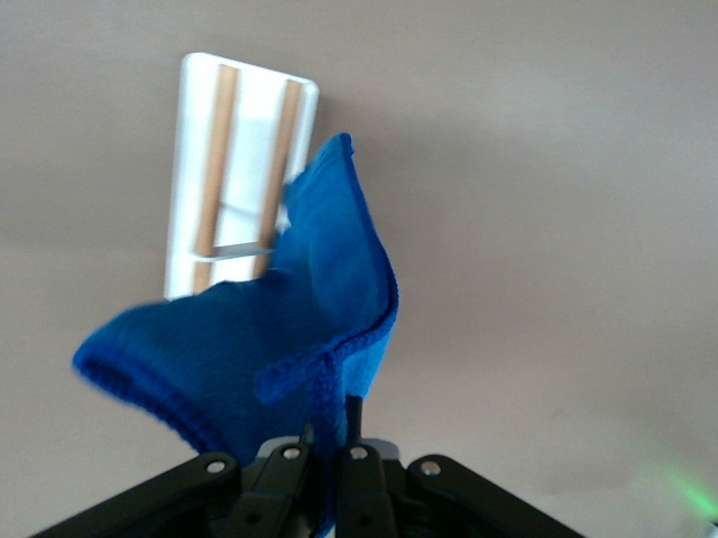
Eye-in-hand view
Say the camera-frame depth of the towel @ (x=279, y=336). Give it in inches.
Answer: about 9.2 inches
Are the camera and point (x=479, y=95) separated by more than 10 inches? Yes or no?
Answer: yes
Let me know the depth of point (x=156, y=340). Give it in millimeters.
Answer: about 207 millimeters
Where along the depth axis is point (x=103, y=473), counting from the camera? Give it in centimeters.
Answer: about 49.8 centimeters
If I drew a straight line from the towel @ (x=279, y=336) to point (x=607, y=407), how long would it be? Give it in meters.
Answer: about 0.645 meters
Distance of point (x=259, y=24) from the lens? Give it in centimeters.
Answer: about 35.8 centimeters
